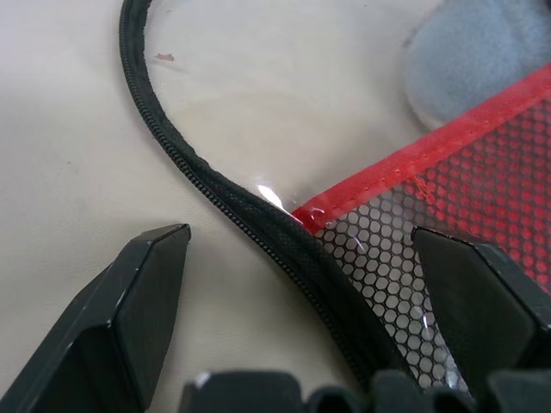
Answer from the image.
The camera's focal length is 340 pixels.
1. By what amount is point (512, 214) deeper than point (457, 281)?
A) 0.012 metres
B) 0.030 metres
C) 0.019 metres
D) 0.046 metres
B
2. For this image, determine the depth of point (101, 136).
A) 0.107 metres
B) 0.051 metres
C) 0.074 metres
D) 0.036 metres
A
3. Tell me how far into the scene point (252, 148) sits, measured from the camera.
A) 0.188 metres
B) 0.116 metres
B
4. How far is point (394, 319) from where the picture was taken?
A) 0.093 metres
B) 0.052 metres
A
